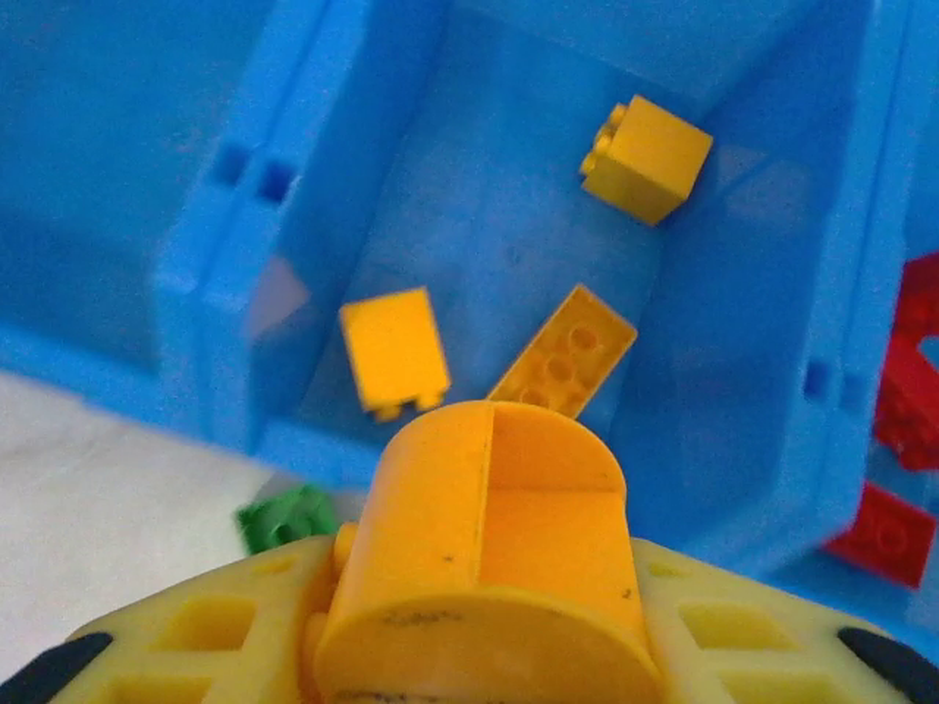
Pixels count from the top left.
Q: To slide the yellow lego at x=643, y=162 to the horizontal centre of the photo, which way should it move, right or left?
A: Left.
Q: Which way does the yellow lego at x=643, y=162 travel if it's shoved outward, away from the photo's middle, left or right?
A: Right.
